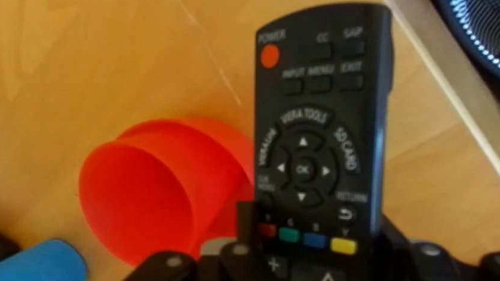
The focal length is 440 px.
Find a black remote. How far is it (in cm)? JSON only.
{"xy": [324, 48], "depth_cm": 13.0}
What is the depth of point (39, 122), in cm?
36.2
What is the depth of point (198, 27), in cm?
27.0
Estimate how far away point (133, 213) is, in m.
0.262
